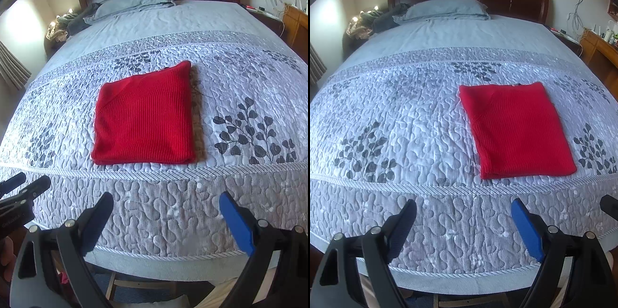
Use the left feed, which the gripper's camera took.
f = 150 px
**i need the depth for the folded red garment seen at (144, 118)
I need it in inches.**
~12.8 inches

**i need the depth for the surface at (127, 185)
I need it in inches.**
~11.1 inches

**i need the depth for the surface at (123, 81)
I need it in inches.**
~15.9 inches

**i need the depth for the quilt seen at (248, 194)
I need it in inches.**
~8.4 inches

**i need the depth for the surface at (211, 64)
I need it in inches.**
~14.0 inches

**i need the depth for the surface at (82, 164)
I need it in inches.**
~13.0 inches

